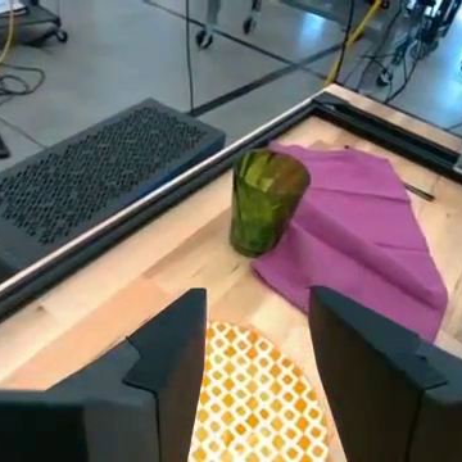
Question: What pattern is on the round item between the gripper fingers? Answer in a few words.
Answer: Orange and white lattice

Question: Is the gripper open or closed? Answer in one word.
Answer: Open

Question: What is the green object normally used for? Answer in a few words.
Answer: Holding drinks

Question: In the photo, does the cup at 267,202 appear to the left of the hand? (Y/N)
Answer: N

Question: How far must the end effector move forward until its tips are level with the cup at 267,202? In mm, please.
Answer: 350 millimeters

